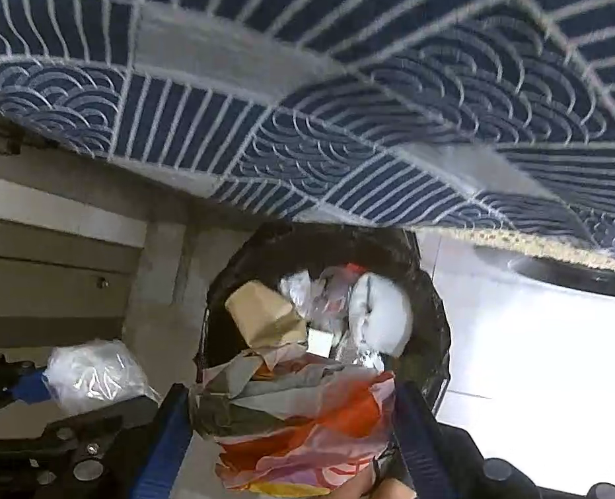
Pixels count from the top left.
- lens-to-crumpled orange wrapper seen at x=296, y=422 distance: 3.7in.
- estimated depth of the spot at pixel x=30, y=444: 4.4in.
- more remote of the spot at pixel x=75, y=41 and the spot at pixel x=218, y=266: The spot at pixel x=218, y=266.
